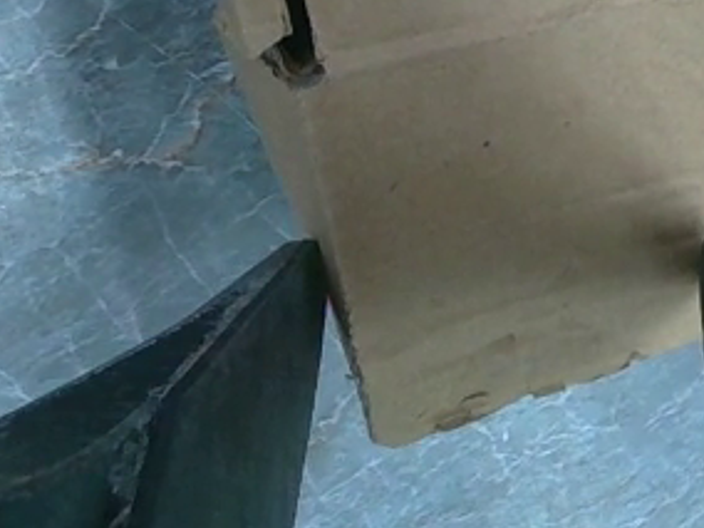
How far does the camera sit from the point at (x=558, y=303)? 14.0 cm
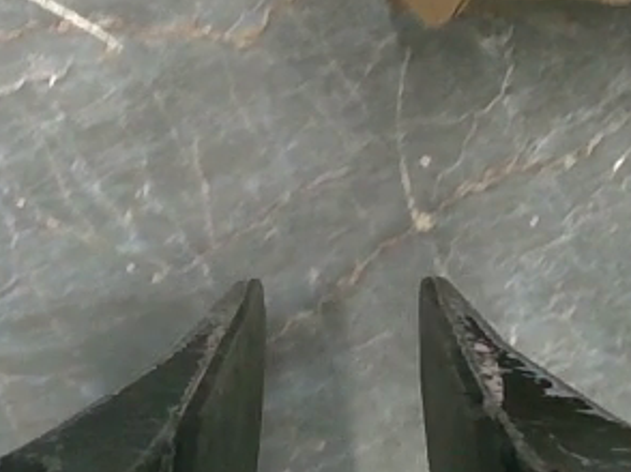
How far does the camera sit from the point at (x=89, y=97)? 18.6 cm
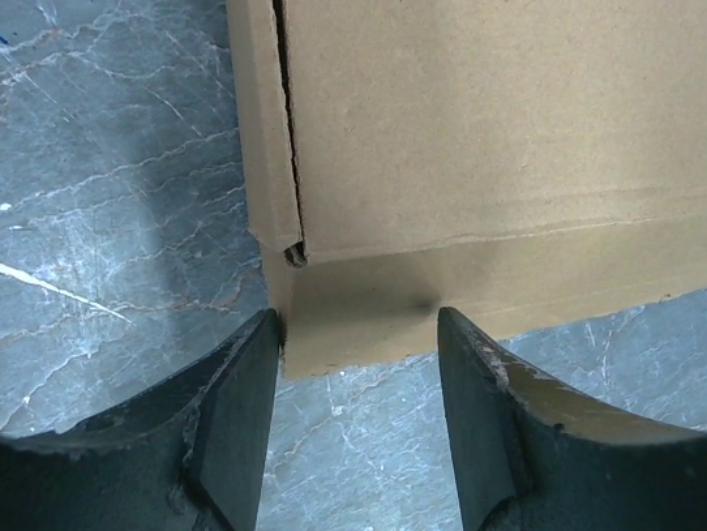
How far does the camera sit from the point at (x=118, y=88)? 15.2 cm
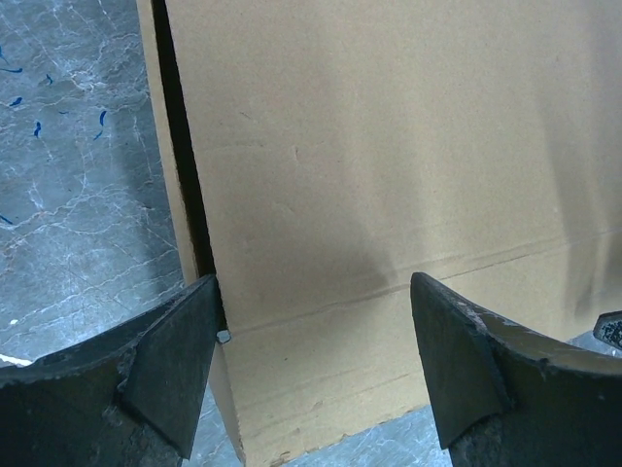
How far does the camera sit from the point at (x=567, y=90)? 20.4 cm
